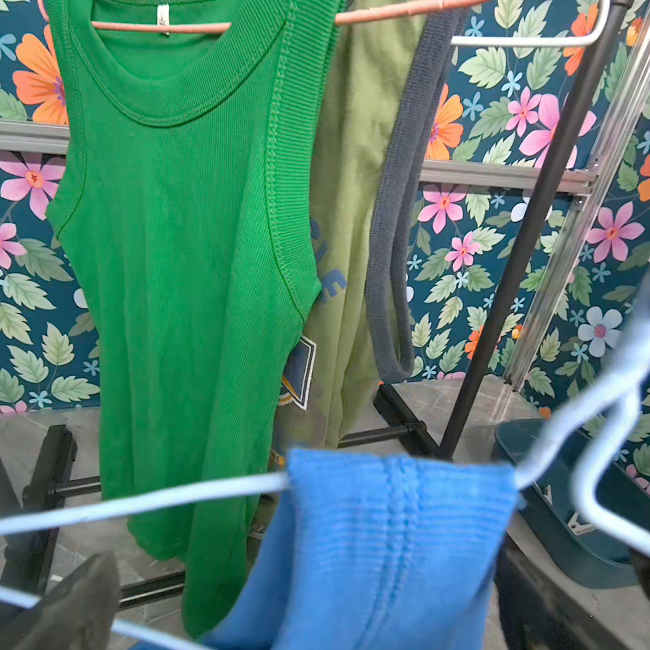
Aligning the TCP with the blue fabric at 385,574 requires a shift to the right.
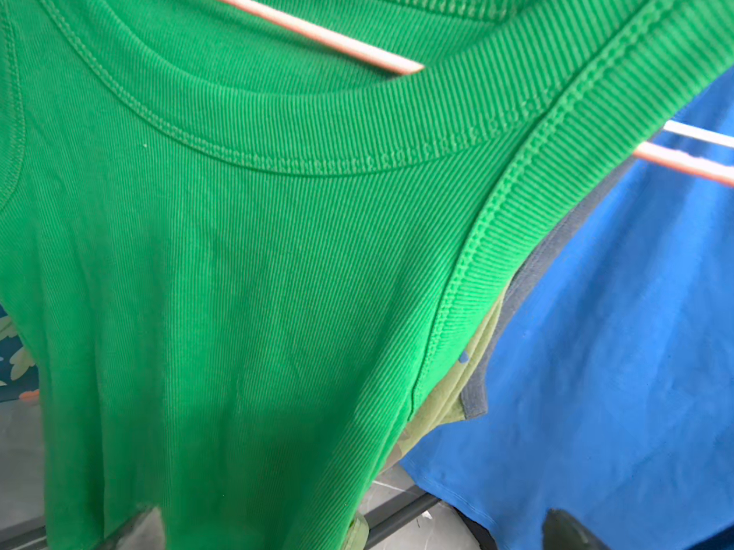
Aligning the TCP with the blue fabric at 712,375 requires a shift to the right.
